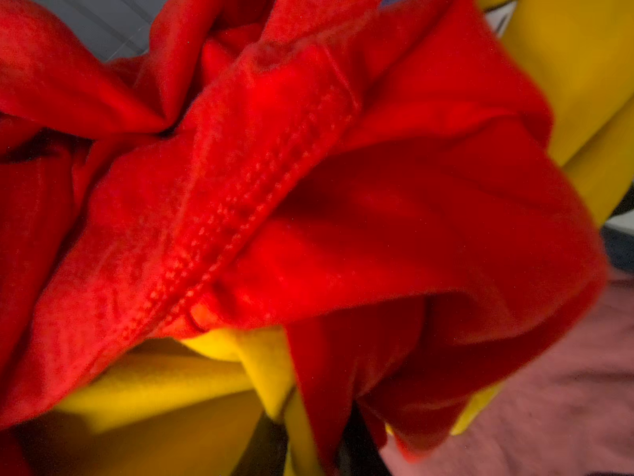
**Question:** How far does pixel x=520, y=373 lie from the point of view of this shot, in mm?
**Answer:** 136mm

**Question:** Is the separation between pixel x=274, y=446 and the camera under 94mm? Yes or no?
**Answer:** yes

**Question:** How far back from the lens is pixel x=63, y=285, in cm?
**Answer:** 7.0cm

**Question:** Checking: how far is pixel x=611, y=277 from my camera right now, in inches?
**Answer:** 4.8in

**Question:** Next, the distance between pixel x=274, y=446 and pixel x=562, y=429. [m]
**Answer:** 0.143m

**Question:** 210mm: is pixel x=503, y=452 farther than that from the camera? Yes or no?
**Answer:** no

